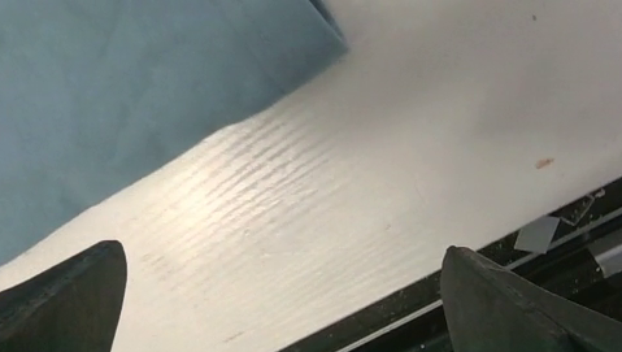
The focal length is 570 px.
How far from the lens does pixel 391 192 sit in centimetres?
18.9

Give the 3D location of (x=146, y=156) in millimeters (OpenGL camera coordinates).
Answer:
(-55, 6, -186)

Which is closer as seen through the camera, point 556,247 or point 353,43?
point 353,43

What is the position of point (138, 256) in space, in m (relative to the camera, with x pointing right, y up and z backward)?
(-0.064, -0.030, -0.205)

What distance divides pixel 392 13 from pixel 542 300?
0.095m

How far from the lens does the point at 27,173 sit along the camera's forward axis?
19.2cm

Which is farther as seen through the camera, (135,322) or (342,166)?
(135,322)

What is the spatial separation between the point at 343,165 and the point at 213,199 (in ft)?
0.151

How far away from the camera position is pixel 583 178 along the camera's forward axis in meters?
0.183

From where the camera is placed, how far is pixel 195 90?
175 millimetres

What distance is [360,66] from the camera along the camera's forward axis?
0.171 meters

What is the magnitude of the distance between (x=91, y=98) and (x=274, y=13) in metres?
0.066

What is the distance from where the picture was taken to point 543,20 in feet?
0.536

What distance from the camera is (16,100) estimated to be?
0.181 meters

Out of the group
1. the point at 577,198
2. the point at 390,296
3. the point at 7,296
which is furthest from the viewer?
the point at 390,296

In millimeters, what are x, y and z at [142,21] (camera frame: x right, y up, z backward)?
(-51, 46, -168)

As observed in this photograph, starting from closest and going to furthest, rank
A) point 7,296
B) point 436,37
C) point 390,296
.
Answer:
point 7,296 < point 436,37 < point 390,296

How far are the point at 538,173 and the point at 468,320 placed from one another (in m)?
0.076

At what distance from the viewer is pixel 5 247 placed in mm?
206

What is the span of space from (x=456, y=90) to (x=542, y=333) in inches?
3.84

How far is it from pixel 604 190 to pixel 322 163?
9.4 centimetres

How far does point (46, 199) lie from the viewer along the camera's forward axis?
0.196 metres

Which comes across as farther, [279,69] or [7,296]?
[279,69]
